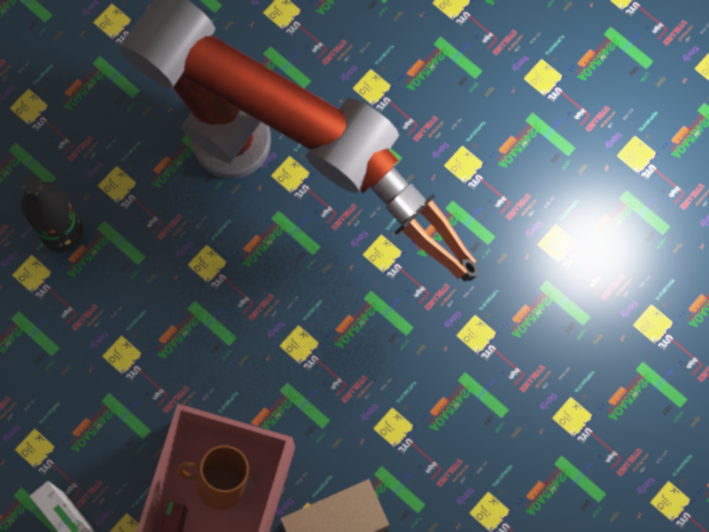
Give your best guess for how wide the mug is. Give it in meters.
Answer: 0.09m
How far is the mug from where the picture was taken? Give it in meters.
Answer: 3.15m
